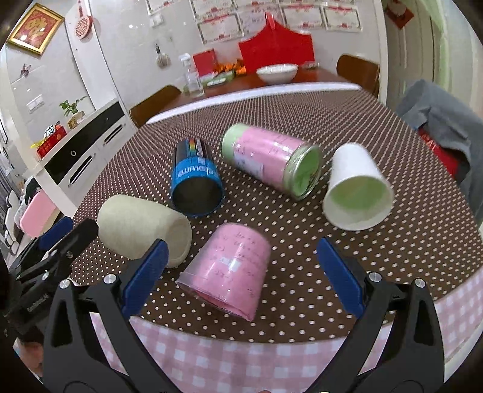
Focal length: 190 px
**Hey, the place where the pink cup at (225, 274) is: how would the white bowl at (277, 74) have to move to get there, in the camera's left/right, up/down and forward/back? Use cm.**
left: 13.9, down: 47.0 and back: 46.6

**Hey, quick question: would the blue-and-black can at (196, 187) be narrow enough for the gripper if the fingers open to 3 cm? (yes/no)**
no

**On the image's horizontal axis, does the white bowl at (277, 74) fall left or right of the blue-and-black can at (196, 187)?**
right

**To head to the white bowl at (277, 74), should the blue-and-black can at (196, 187) move down or up in the image?**
up

**Does the pink cup at (225, 274) lie closer to the camera than the blue-and-black can at (196, 187), or farther from it?**
closer

